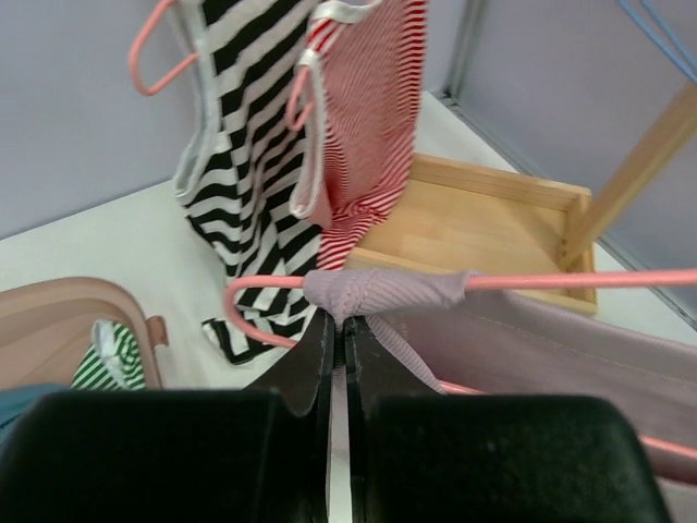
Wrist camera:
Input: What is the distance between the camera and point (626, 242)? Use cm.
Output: 73.1
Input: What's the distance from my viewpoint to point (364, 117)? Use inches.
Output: 18.4
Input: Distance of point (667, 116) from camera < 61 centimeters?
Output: Yes
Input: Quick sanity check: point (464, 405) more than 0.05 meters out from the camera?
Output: No
